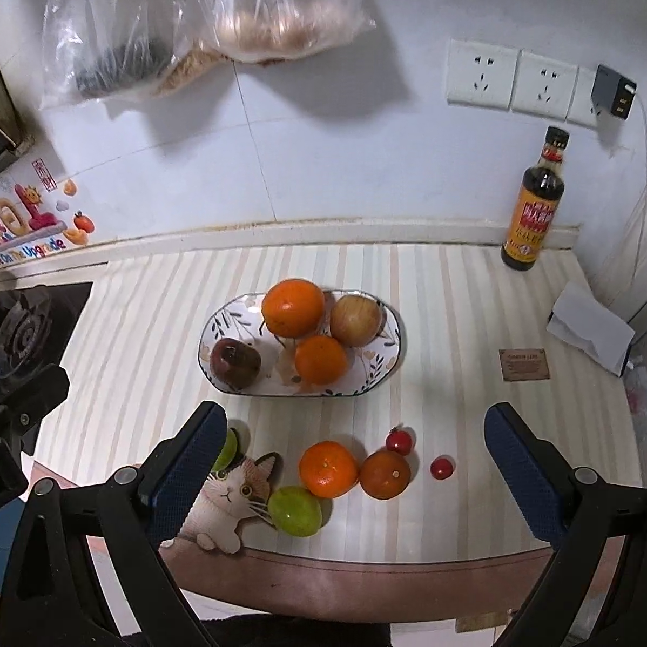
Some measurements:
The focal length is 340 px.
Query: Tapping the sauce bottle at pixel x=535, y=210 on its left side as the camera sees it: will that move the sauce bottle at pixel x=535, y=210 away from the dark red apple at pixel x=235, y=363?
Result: Yes.
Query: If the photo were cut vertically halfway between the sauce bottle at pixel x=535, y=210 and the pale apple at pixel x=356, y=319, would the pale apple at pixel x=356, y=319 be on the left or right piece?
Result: Left.
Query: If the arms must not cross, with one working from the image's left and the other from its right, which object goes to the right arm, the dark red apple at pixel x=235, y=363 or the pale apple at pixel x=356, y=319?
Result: The pale apple.
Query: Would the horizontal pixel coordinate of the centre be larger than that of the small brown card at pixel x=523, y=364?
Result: No.
